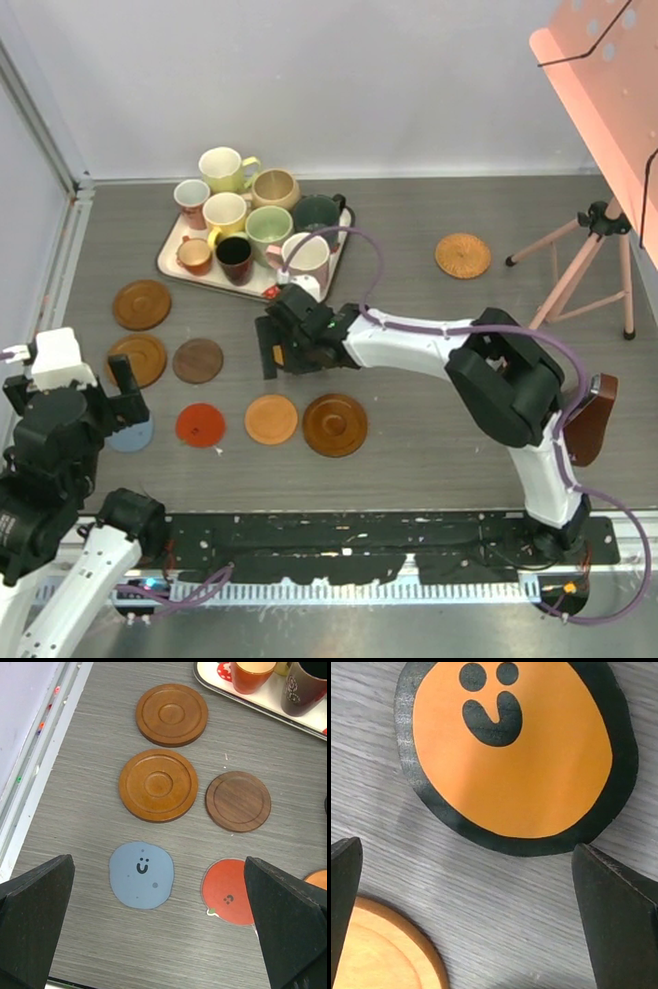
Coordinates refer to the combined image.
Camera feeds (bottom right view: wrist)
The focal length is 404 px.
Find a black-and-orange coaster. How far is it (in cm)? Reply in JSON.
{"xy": [512, 736], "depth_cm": 14.3}
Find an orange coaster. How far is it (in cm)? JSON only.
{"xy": [391, 973], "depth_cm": 18.7}
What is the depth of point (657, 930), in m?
0.082
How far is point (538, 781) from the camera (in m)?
0.145
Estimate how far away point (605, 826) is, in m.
0.144
